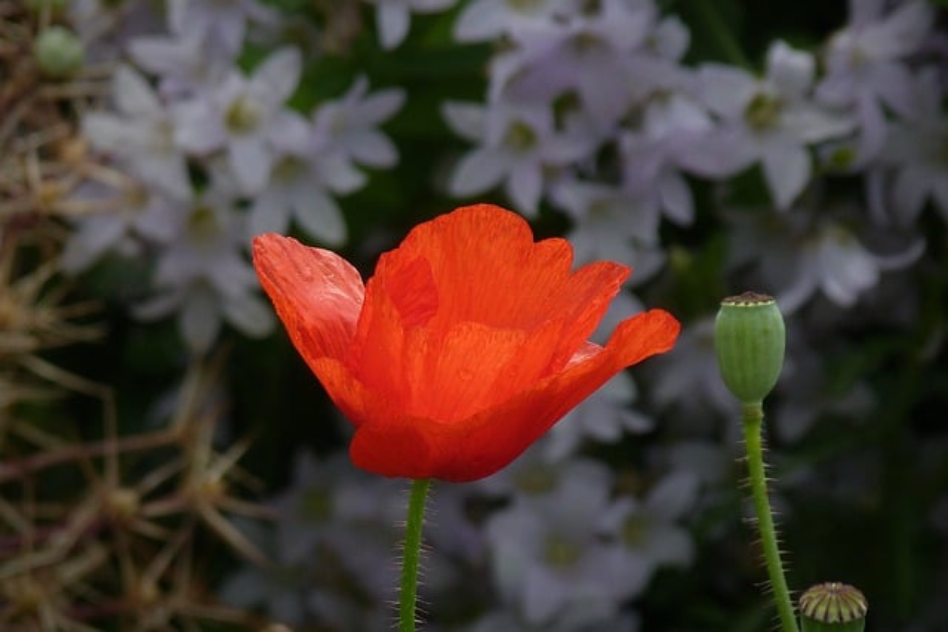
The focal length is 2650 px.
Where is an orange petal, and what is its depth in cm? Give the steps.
Position in the image: (507, 416)
Opposite edges: (362, 466), (676, 336)
Apparent size = √((676 − 362)² + (466 − 336)²) = 340 px
True size ≈ 5.7 cm
Depth = focal length × true size / apparent size = 2650 × 5.7 / 340 = 44.4 cm
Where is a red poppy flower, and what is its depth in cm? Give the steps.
Position in the image: (455, 338)
Opposite edges: (289, 335), (671, 344)
Apparent size = √((671 − 289)² + (344 − 335)²) = 382 px
True size ≈ 6.6 cm
Depth = focal length × true size / apparent size = 2650 × 6.6 / 382 = 45.8 cm
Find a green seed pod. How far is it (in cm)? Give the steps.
Position in the image: (750, 345)
Opposite edges: (748, 292), (751, 403)
Apparent size = √((751 − 748)² + (403 − 292)²) = 111 px
True size ≈ 1.9 cm
Depth = focal length × true size / apparent size = 2650 × 1.9 / 111 = 45.4 cm
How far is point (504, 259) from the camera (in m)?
0.478
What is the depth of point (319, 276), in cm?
48.5
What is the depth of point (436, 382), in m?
0.455
